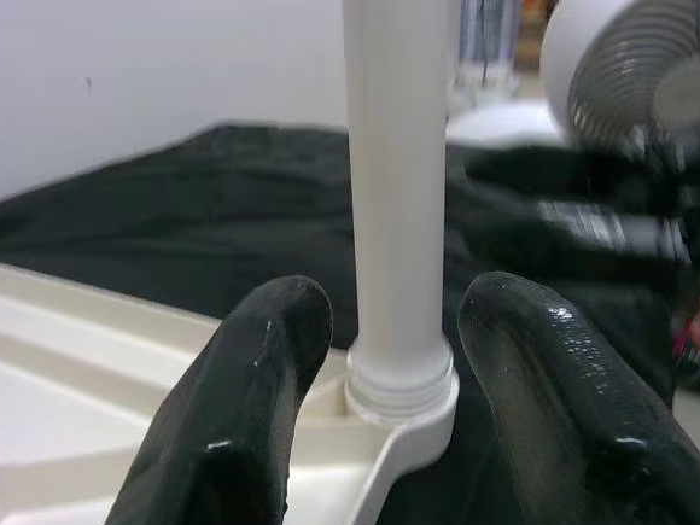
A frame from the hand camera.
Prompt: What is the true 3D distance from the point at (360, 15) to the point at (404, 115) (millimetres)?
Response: Approximately 35 millimeters.

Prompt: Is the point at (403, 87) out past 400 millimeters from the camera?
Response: No.

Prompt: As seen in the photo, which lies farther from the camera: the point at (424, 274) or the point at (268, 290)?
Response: The point at (424, 274).

